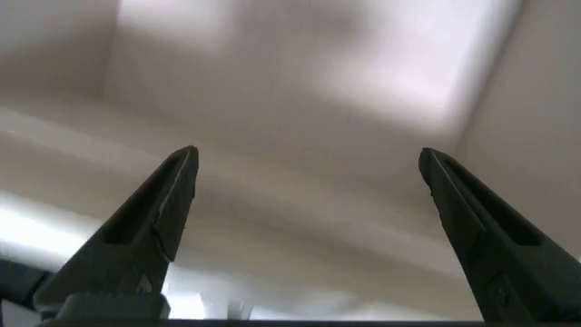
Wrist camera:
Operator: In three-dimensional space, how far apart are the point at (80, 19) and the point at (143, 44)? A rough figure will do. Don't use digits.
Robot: two inches
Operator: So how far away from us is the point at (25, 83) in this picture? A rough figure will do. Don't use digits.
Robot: seven inches
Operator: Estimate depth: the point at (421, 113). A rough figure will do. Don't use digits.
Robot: eleven inches
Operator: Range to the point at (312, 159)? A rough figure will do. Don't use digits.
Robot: eleven inches
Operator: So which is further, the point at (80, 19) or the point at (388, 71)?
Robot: the point at (388, 71)
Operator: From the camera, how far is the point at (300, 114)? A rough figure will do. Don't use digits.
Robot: eleven inches
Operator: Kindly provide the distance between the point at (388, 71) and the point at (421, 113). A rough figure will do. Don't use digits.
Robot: two inches
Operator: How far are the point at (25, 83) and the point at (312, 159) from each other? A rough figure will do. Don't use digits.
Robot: nine inches
